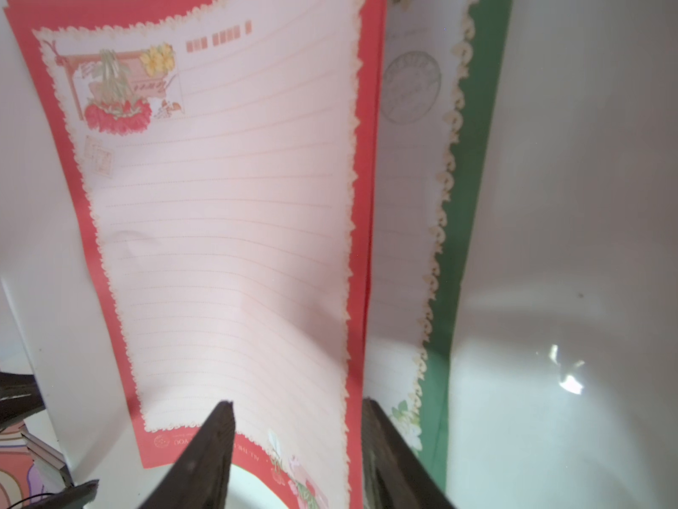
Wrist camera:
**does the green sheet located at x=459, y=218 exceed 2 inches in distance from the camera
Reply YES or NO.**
YES

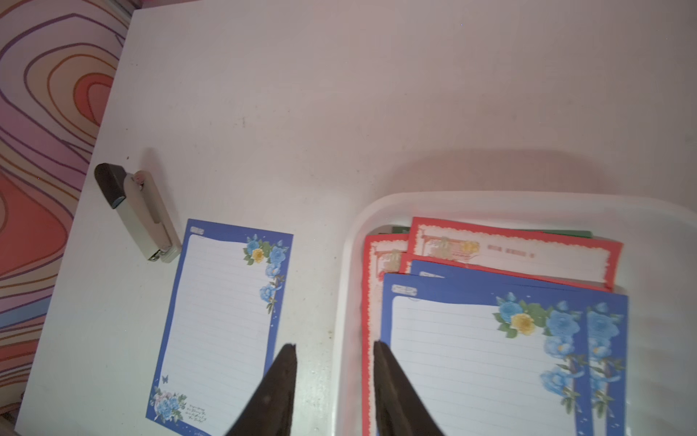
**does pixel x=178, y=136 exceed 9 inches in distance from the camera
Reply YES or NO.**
YES

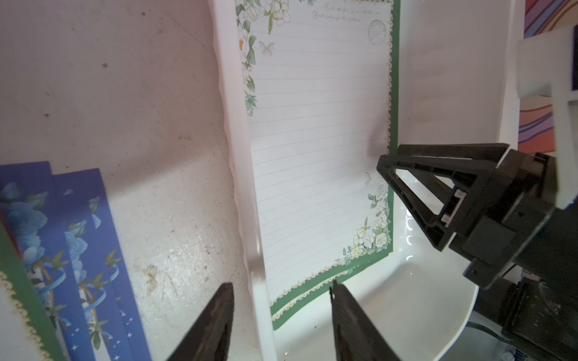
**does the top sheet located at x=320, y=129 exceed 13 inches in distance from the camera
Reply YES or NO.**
NO

